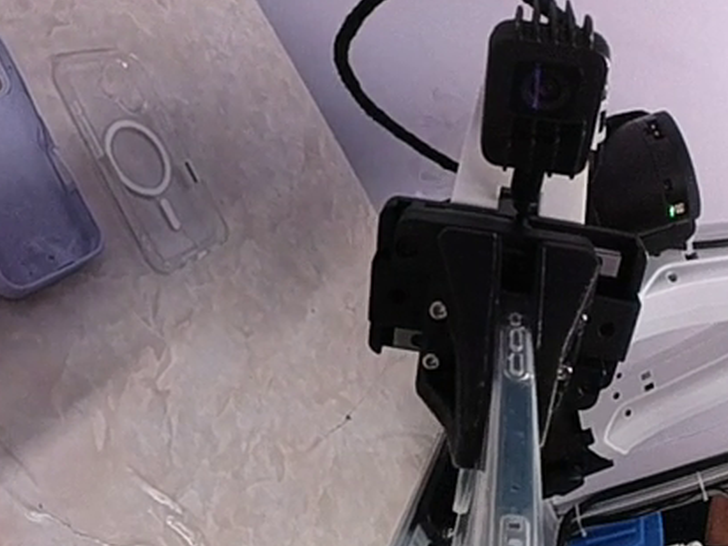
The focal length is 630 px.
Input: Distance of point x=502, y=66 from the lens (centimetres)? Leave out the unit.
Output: 17.3
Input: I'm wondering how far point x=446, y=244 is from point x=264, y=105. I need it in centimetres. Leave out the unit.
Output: 39.0
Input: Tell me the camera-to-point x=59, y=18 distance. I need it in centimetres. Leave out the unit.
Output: 35.6
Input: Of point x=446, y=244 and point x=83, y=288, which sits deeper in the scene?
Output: point x=83, y=288
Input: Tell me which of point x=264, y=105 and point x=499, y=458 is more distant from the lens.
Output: point x=264, y=105
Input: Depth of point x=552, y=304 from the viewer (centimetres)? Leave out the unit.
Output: 18.5
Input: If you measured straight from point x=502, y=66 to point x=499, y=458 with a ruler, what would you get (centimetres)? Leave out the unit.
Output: 11.3
